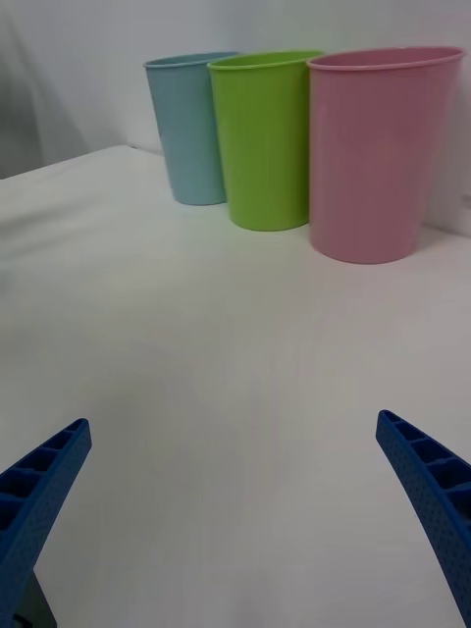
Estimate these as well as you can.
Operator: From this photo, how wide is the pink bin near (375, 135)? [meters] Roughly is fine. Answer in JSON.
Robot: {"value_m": 0.14}
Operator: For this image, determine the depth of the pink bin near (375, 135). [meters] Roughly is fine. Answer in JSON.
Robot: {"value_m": 0.40}
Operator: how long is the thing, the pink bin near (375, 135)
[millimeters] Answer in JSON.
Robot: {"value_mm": 264}
